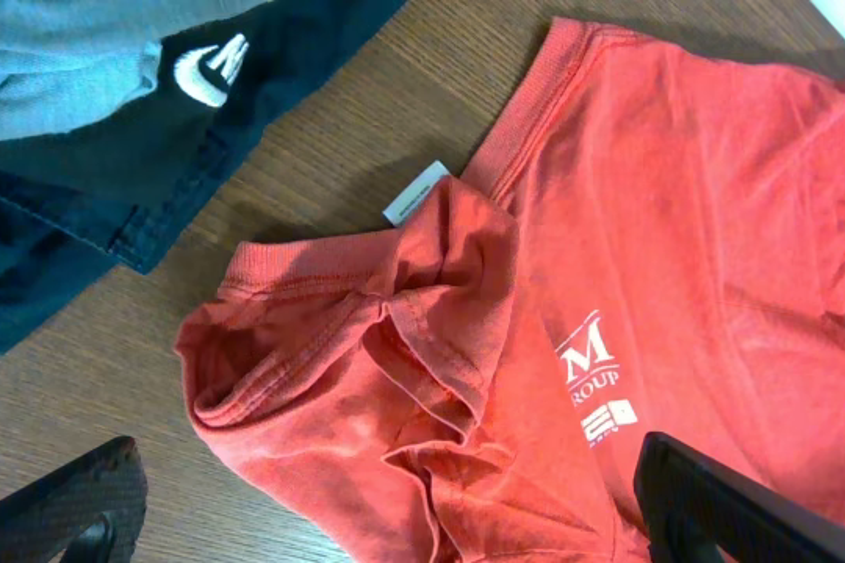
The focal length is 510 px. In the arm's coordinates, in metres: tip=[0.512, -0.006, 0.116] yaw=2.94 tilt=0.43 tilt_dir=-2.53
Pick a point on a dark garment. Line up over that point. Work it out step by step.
Dark garment: at (8, 240)
Going straight down, the gripper lands at: (311, 336)
Offset right in the picture ~ -0.093 m
Offset up in the picture ~ 0.036 m
Picture right, in the arm's axes = (cos(yaw), sin(yaw)) = (cos(2.94), sin(2.94)) = (-0.980, 0.200)
Picture up, in the arm's axes = (-sin(yaw), cos(yaw)) = (-0.200, -0.980)
Move = offset right * picture right + offset up * picture up = -0.093 * (-0.980, 0.200) + 0.036 * (-0.200, -0.980) = (0.084, -0.054) m
Goal = tip + move = (0.512, -0.006) + (0.084, -0.054) = (0.596, -0.060) m
Distance to move = sqrt(0.084**2 + (-0.054)**2) = 0.100 m
Lined up before the move (within 0.02 m)? 0.100 >= 0.02, so no
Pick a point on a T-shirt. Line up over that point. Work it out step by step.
T-shirt: at (623, 288)
Going straight down, the gripper lands at: (311, 336)
Offset right in the picture ~ 0.159 m
Offset up in the picture ~ 0.007 m
Picture right, in the arm's axes = (cos(yaw), sin(yaw)) = (cos(2.94), sin(2.94)) = (-0.980, 0.200)
Picture up, in the arm's axes = (-sin(yaw), cos(yaw)) = (-0.200, -0.980)
Move = offset right * picture right + offset up * picture up = 0.159 * (-0.980, 0.200) + 0.007 * (-0.200, -0.980) = (-0.157, 0.025) m
Goal = tip + move = (0.512, -0.006) + (-0.157, 0.025) = (0.355, 0.019) m
Distance to move = sqrt((-0.157)**2 + 0.025**2) = 0.159 m
Lined up before the move (within 0.02 m)? 0.159 >= 0.02, so no
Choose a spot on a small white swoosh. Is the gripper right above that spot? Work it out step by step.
Small white swoosh: at (199, 88)
Going straight down, the gripper lands at: (311, 336)
Offset right in the picture ~ -0.034 m
Offset up in the picture ~ 0.081 m
Picture right, in the arm's axes = (cos(yaw), sin(yaw)) = (cos(2.94), sin(2.94)) = (-0.980, 0.200)
Picture up, in the arm's axes = (-sin(yaw), cos(yaw)) = (-0.200, -0.980)
Move = offset right * picture right + offset up * picture up = -0.034 * (-0.980, 0.200) + 0.081 * (-0.200, -0.980) = (0.017, -0.086) m
Goal = tip + move = (0.512, -0.006) + (0.017, -0.086) = (0.529, -0.092) m
Distance to move = sqrt(0.017**2 + (-0.086)**2) = 0.088 m
Lined up (within 0.02 m)? 0.088 >= 0.02, so no
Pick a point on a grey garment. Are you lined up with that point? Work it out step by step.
Grey garment: at (14, 69)
Going straight down, the gripper lands at: (311, 336)
Offset right in the picture ~ -0.072 m
Offset up in the picture ~ 0.077 m
Picture right, in the arm's axes = (cos(yaw), sin(yaw)) = (cos(2.94), sin(2.94)) = (-0.980, 0.200)
Picture up, in the arm's axes = (-sin(yaw), cos(yaw)) = (-0.200, -0.980)
Move = offset right * picture right + offset up * picture up = -0.072 * (-0.980, 0.200) + 0.077 * (-0.200, -0.980) = (0.055, -0.090) m
Goal = tip + move = (0.512, -0.006) + (0.055, -0.090) = (0.567, -0.096) m
Distance to move = sqrt(0.055**2 + (-0.090)**2) = 0.105 m
Lined up (within 0.02 m)? 0.105 >= 0.02, so no
